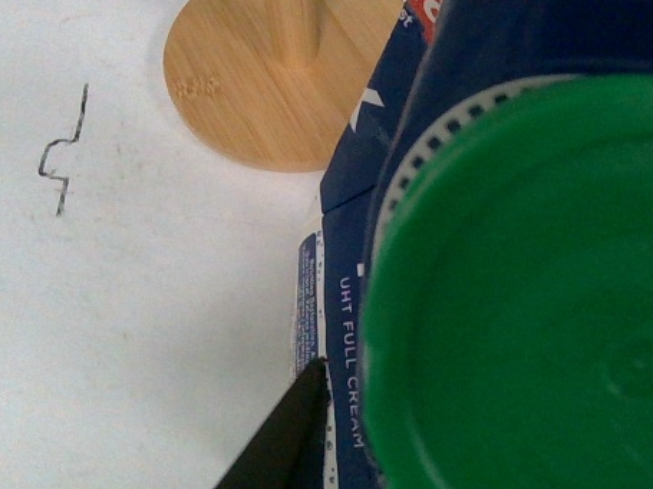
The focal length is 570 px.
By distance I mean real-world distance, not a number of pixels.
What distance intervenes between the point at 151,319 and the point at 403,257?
196 mm

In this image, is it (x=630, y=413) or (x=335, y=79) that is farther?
(x=335, y=79)

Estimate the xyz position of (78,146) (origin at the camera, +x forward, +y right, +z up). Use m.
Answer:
(0.271, -0.116, 0.046)

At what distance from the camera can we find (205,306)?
0.783 feet

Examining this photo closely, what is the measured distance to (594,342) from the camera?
6.1cm

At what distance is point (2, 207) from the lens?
0.26 metres

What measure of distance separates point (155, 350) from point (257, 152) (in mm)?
93

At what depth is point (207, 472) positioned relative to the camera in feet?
0.70

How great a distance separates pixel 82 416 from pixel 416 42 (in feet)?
0.64

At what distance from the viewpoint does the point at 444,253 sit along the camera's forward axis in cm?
6.0

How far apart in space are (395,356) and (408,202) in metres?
0.02

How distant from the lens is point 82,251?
0.25 meters

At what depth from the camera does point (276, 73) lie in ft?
0.88

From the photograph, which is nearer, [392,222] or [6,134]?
[392,222]

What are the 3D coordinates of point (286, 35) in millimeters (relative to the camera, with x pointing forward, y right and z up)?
(252, -18, 92)

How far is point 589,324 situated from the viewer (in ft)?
0.20

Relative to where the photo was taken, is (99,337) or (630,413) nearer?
(630,413)

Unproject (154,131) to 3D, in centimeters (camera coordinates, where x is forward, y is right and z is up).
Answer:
(27.5, -8.1, 5.4)

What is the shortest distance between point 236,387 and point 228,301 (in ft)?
0.12

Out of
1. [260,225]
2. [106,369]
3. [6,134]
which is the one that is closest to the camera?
[106,369]

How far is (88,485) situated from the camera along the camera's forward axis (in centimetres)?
21.2

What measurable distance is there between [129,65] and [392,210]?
268 mm

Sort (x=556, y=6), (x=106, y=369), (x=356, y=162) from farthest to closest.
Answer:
(x=106, y=369) > (x=356, y=162) > (x=556, y=6)
